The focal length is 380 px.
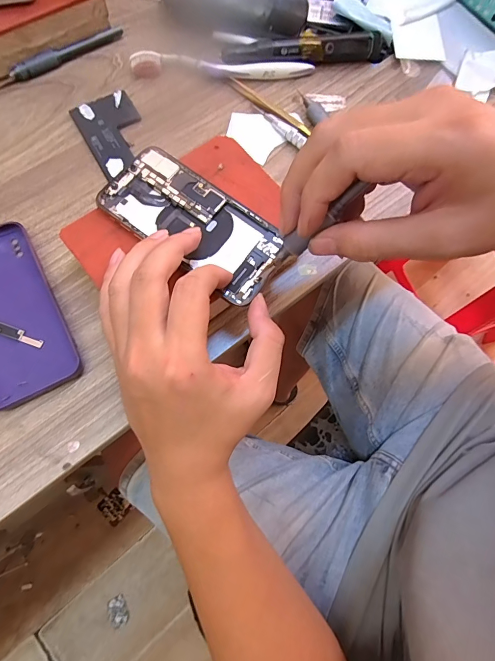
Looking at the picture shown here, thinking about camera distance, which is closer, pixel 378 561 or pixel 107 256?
pixel 107 256

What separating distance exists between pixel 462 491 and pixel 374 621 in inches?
5.99

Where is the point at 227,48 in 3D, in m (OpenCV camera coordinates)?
(-0.020, -0.283, 0.377)

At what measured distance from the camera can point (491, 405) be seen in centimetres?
44.0

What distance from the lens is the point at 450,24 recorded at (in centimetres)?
41.5

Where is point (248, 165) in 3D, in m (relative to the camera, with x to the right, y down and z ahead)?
(0.001, -0.135, 0.307)

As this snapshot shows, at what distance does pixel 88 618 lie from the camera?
2.751 ft

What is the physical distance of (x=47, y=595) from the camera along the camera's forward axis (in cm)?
83.8

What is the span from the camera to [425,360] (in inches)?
18.66

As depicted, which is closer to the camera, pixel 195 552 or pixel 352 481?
pixel 195 552

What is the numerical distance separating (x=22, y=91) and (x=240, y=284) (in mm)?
304

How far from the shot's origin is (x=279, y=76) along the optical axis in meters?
0.38

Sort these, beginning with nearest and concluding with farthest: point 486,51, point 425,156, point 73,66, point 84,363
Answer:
point 425,156, point 84,363, point 73,66, point 486,51

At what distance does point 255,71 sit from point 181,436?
0.36m

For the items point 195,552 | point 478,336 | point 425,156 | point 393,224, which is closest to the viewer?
point 425,156

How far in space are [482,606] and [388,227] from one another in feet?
0.84

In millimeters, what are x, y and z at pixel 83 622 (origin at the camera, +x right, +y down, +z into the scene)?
(-371, 661, 836)

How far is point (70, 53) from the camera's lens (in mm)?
371

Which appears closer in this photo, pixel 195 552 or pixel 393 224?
pixel 393 224

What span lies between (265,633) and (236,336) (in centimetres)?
21.0

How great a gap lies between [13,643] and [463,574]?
3.268ft

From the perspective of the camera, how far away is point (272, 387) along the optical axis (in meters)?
0.24

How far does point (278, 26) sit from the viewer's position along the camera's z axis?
1.240ft
